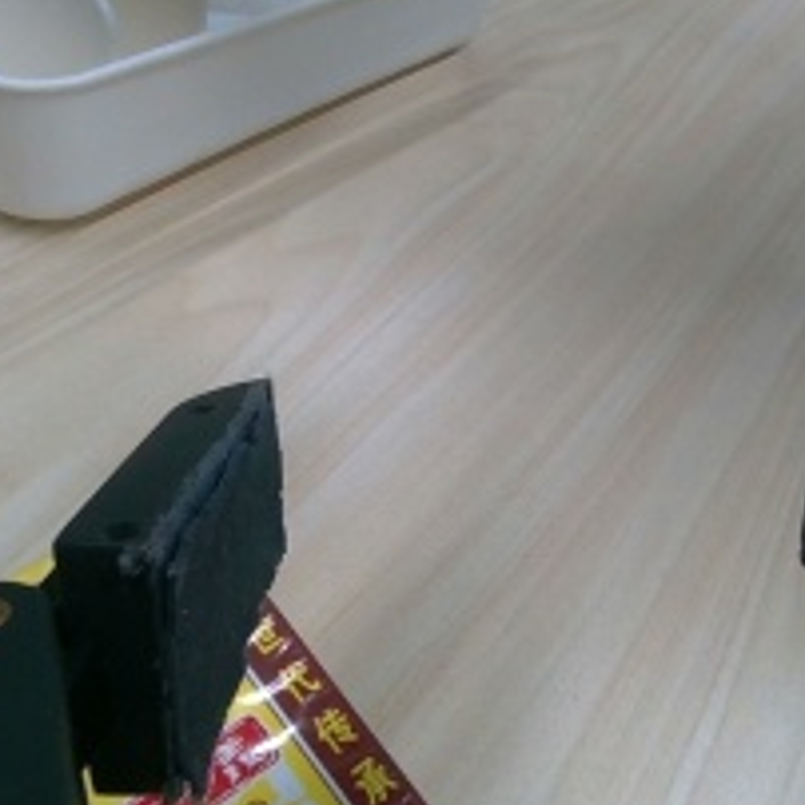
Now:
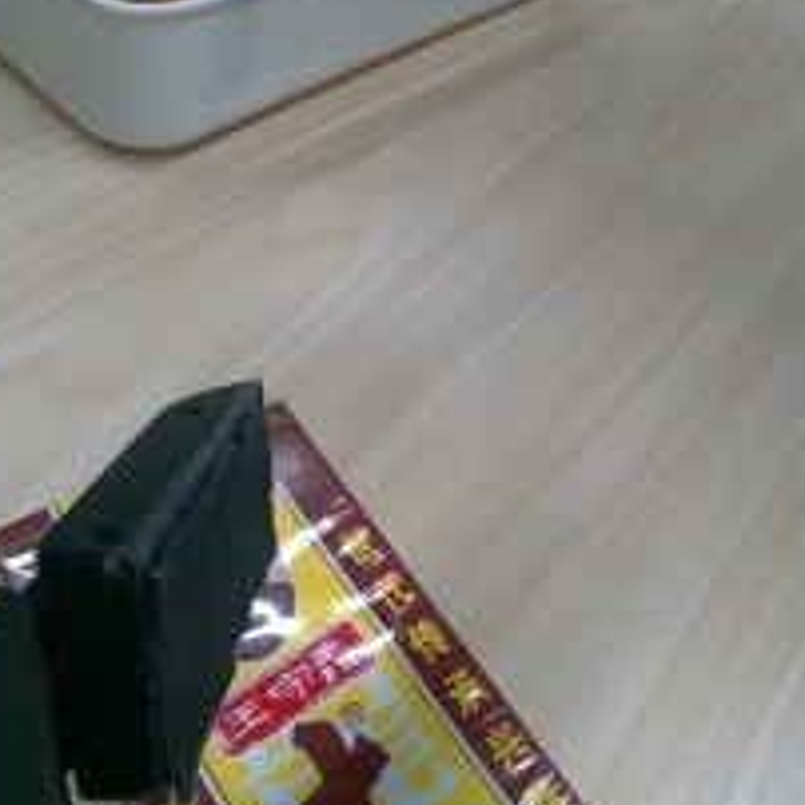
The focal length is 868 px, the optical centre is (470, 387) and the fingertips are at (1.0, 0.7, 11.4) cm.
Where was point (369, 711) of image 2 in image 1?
out of view
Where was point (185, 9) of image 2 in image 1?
[84, 81]
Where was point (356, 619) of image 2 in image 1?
[261, 712]
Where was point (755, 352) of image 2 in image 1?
[664, 407]
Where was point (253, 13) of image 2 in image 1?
[156, 82]
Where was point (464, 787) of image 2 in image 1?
out of view
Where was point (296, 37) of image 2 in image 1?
[203, 103]
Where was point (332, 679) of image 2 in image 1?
[236, 778]
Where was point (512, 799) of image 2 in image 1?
out of view
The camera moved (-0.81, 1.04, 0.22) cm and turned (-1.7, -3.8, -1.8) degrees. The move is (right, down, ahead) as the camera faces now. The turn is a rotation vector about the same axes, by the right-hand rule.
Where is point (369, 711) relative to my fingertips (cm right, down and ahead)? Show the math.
Same point in image 1: out of view, so can't triangulate
Depth ≈ 14.4 cm
Right of the camera = (x - centre x) * depth / focal length = (369 - 470) * 14.4 / 868 = -1.7 cm
Down from the camera = (y - centre y) * depth / focal length = (711 - 387) * 14.4 / 868 = 5.4 cm
From the fingertips = (right, down, depth) - fingertips = (-1.7, 5.4, 14.4) - (1.0, 0.7, 11.4) = (-2.7, 4.7, 3.0) cm
If I closed now, would that point be between the fingertips? no
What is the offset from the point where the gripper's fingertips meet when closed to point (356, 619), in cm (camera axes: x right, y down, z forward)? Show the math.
Same point in image 1: (261, 712)
Lens distortion: small
With the camera's turn undone = (261, 712) rotated by (1.7, 3.8, 1.8) degrees = (313, 673)
Parallax in y = 673 - 619 = 54 px
Pixels from centre = 673 - 387 = 286 px
Depth = (focal length * move down - pixels from centre * move ahead) / parallax = (868 * 1.04 - 286 * 0.22) / 54 = (902.72 - 62.92) / 54 = 839.8 / 54 = 15.6 cm
Right of the camera = (x - centre x) * depth / focal length = (356 - 470) * 15.6 / 868 = -2.0 cm
Down from the camera = (y - centre y) * depth / focal length = (619 - 387) * 15.6 / 868 = 4.2 cm
From the fingertips = (right, down, depth) - fingertips = (-2.0, 4.2, 15.6) - (1.0, 0.7, 11.4) = (-3.0, 3.5, 4.2) cm
If I closed now, would that point be between the fingertips? no
